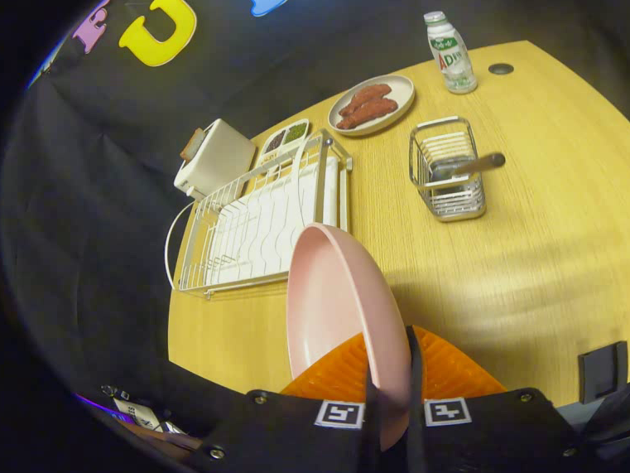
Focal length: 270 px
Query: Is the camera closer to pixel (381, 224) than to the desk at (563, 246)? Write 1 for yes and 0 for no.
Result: 0
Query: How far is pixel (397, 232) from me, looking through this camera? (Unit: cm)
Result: About 35.8 centimeters.
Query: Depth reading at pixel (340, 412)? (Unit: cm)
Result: About 6.7 centimeters.
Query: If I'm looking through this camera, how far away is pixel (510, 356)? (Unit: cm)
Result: About 19.6 centimeters.
